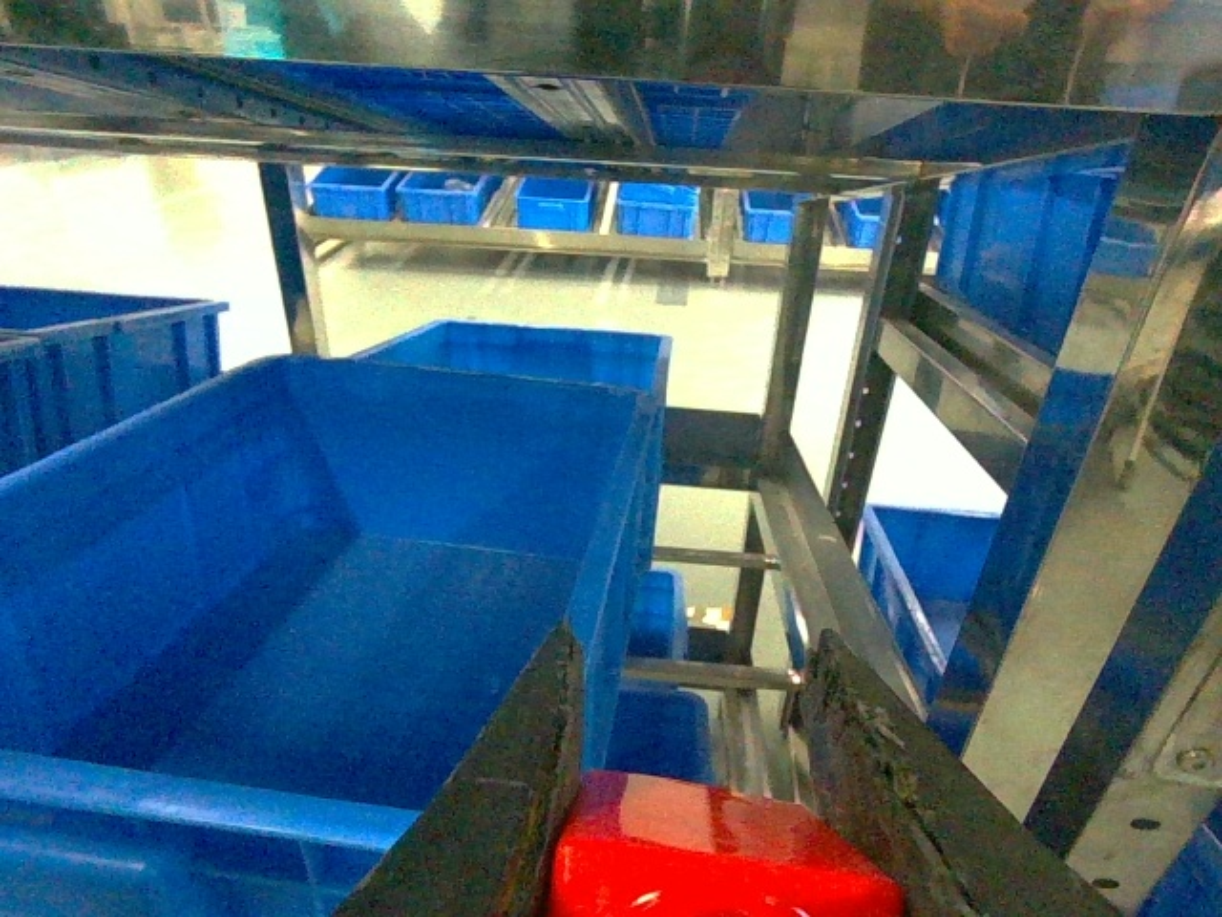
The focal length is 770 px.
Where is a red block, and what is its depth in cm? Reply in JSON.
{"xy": [716, 849], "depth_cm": 7.2}
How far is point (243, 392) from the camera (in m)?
0.59
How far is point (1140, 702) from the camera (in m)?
0.31
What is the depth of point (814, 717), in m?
0.09
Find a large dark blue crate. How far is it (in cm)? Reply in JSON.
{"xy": [289, 575], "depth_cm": 62.5}
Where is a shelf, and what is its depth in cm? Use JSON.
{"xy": [787, 344], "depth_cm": 97.3}
